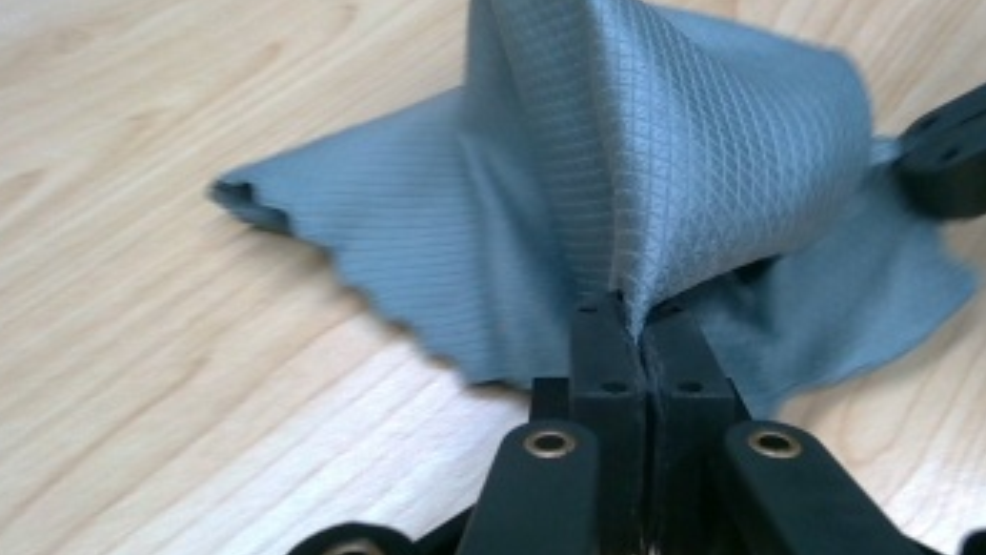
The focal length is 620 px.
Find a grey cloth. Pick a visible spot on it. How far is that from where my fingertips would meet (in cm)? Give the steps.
Where the fingertips would meet: at (616, 350), depth ≈ 11.4 cm
Grey cloth: at (644, 147), depth ≈ 9.7 cm
Forward = object depth - fingertip depth = 9.7 - 11.4 = -1.7 cm
Right of the fingertips ≈ 0.3 cm
Down from the fingertips ≈ -3.3 cm
Distance = sqrt(forward^2 + right^2 + down^2) = sqrt((-1.7)^2 + 0.3^2 + (-3.3)^2) = 3.7 cm
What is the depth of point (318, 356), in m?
0.150
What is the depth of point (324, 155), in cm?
16.9
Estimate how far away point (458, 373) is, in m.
0.147
